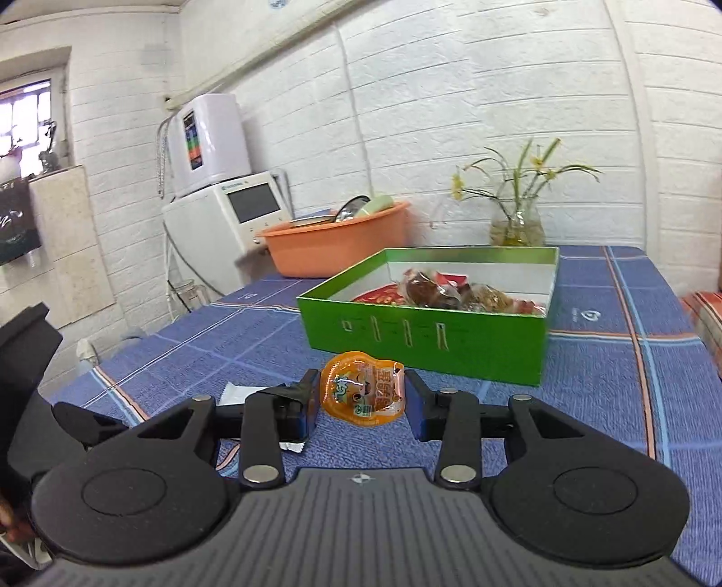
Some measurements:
- the orange jelly cup at (361,395) vs the point at (394,350), which is further away
= point at (394,350)
- How far off is the point at (613,351) from whoever took this picture in centimeters? No need to be exact. Leave out the unit.
= 27
- Which is nearer in depth, the point at (441,325) or the point at (507,81)?
= point at (441,325)
- Identify the one closer to the camera: the point at (466,450) or the point at (531,271).
= point at (466,450)
